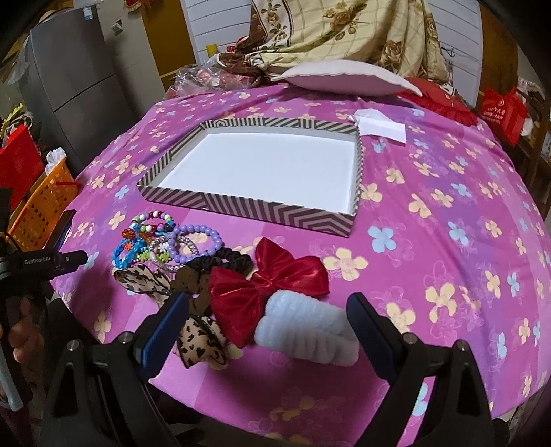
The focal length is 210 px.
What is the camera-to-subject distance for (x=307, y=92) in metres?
0.550

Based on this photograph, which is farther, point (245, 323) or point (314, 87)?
point (314, 87)

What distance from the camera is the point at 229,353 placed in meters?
0.169

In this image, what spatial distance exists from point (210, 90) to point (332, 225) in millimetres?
927

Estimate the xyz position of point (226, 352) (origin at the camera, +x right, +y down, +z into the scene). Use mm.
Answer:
(-36, 107, 170)

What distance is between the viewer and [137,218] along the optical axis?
286mm

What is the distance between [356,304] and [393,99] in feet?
2.338

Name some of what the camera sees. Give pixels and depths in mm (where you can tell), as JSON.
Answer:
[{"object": "red bag", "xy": [499, 110]}, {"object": "pale blue fluffy band", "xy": [307, 323]}, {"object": "striped tray", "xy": [276, 210], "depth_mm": 229}, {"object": "purple bead bracelet", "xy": [196, 241]}]

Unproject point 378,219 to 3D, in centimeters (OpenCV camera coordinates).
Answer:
(13.9, -1.9, 23.3)

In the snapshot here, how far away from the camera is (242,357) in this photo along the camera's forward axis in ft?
0.546

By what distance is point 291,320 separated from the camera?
0.145 metres

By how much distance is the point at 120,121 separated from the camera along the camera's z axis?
3.482 ft

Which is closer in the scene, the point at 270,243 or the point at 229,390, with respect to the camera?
the point at 229,390

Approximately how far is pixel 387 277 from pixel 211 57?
1204 millimetres

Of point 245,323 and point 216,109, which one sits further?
point 216,109

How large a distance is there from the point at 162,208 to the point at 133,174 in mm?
196

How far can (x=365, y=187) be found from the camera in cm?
26.3

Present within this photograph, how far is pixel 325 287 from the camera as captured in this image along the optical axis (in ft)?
0.588
